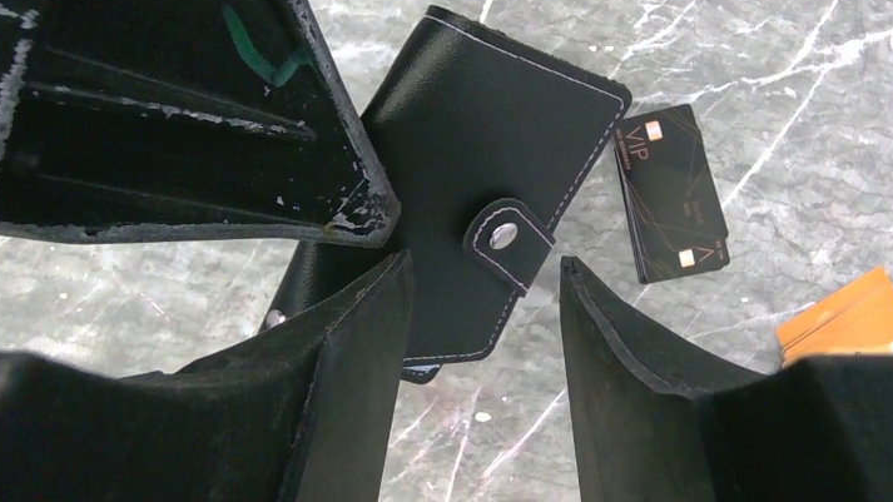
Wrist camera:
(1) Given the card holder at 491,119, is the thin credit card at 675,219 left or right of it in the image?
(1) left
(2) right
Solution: 2
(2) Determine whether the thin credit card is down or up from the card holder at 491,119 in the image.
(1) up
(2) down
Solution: 2
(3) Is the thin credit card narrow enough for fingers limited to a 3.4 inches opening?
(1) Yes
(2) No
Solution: 1
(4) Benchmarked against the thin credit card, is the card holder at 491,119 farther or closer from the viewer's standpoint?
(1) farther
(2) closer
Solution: 2
